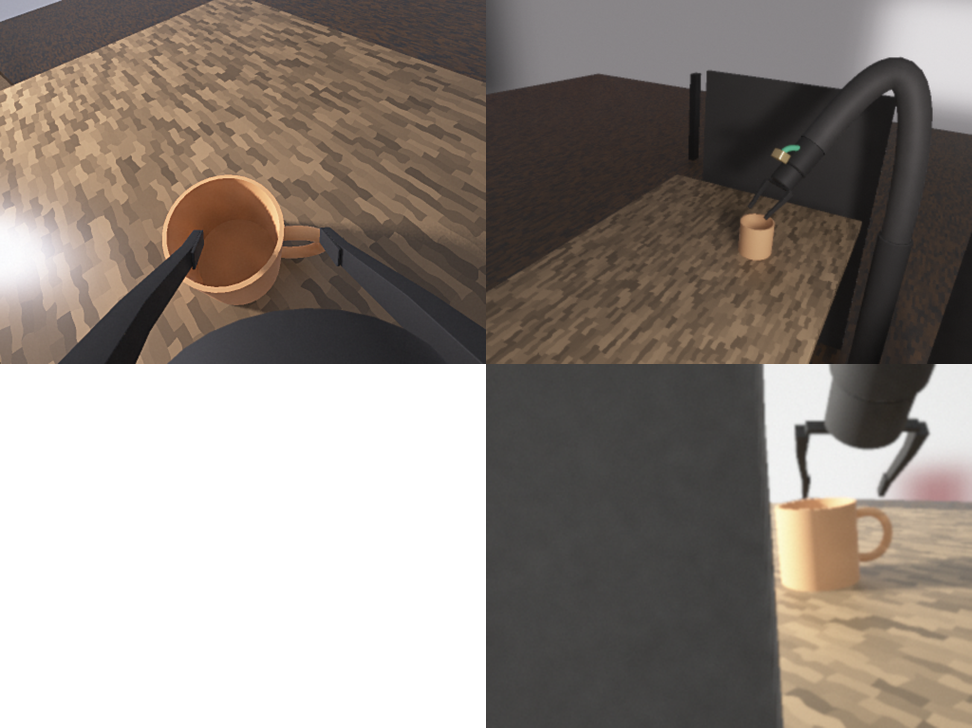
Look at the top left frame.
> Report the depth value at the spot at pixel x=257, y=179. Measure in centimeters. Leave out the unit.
27.1
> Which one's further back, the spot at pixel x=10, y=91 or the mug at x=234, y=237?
spot at pixel x=10, y=91
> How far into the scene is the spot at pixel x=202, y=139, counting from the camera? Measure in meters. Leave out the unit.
0.318
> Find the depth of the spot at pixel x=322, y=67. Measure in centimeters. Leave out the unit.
38.3
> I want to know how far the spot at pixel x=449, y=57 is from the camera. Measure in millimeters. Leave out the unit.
1470
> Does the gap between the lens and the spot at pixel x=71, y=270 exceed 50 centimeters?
no
